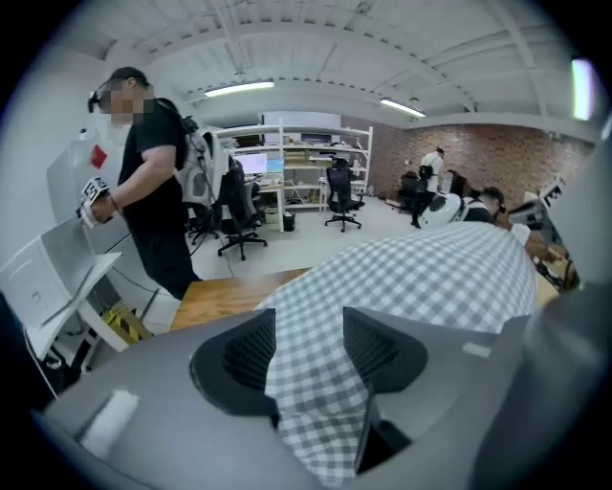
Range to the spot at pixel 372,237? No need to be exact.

Depth: 2.51 metres.

